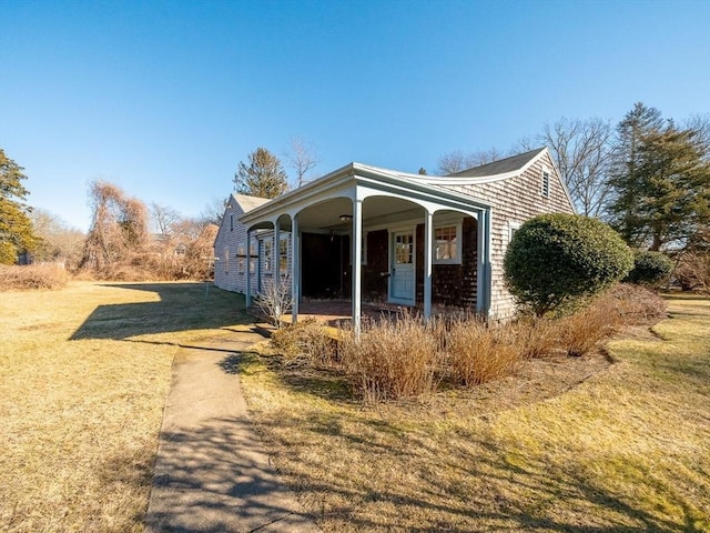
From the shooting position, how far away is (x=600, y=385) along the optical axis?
14.2ft

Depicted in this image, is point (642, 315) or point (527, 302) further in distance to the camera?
point (642, 315)

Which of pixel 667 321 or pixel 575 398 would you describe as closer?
pixel 575 398

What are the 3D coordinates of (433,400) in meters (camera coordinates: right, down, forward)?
(0.95, 1.62, 3.84)

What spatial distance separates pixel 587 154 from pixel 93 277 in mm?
40820

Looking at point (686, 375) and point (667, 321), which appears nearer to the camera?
point (686, 375)

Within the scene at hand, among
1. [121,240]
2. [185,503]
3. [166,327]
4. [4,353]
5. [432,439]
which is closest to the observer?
[185,503]

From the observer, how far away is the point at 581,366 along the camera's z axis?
5133 millimetres

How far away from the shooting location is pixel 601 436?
10.1ft

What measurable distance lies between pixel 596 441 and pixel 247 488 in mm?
3146

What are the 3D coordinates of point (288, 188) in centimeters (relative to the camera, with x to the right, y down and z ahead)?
(-672, -796, 3225)

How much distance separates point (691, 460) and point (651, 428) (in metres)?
0.56

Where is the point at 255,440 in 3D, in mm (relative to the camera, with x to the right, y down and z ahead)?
(-938, 1640, 2994)

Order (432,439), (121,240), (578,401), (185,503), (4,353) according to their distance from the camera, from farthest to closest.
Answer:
(121,240), (4,353), (578,401), (432,439), (185,503)

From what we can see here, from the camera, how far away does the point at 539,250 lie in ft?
21.1

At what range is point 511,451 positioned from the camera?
9.20ft

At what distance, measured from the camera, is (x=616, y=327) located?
23.8ft

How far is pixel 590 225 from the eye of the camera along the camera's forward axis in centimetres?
653

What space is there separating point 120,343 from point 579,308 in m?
9.57

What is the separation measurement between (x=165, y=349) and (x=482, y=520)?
20.1ft

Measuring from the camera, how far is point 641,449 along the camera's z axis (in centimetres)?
289

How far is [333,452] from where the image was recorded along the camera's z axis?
9.14 ft

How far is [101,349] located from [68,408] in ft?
9.25
